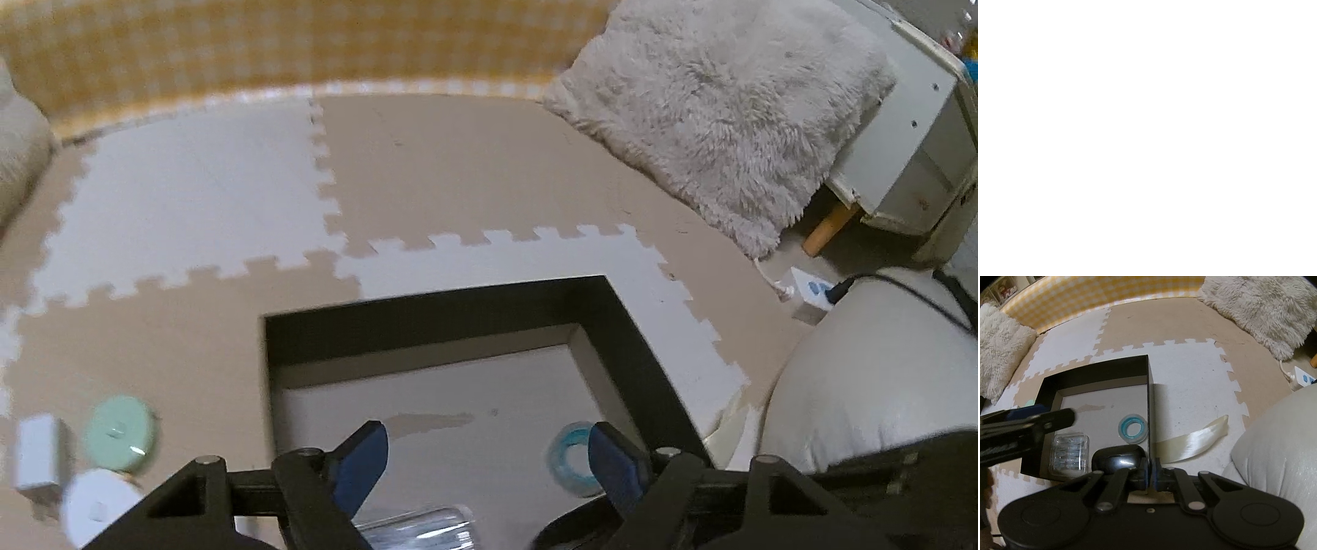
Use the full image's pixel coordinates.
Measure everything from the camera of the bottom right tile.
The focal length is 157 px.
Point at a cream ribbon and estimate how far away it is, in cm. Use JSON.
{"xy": [1192, 440], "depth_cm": 20.6}
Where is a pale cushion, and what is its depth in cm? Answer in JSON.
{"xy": [1275, 445], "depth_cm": 11.9}
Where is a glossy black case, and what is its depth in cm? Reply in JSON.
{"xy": [1118, 458], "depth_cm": 19.3}
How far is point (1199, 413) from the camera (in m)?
0.237
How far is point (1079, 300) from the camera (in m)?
0.394
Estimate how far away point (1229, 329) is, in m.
0.315
